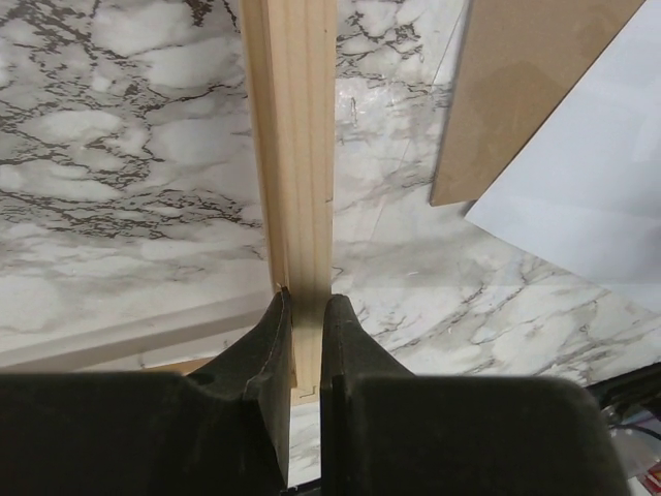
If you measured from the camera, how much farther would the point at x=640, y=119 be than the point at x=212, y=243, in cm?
roughly 3.0 centimetres
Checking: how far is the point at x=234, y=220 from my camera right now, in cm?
roughly 16.3 centimetres
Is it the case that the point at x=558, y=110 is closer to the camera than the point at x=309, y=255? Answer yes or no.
no
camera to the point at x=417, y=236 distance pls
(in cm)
roughly 20.1 centimetres
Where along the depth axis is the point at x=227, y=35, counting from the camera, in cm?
roughly 12.1 centimetres
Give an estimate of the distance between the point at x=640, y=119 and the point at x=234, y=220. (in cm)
roughly 20.1 centimetres
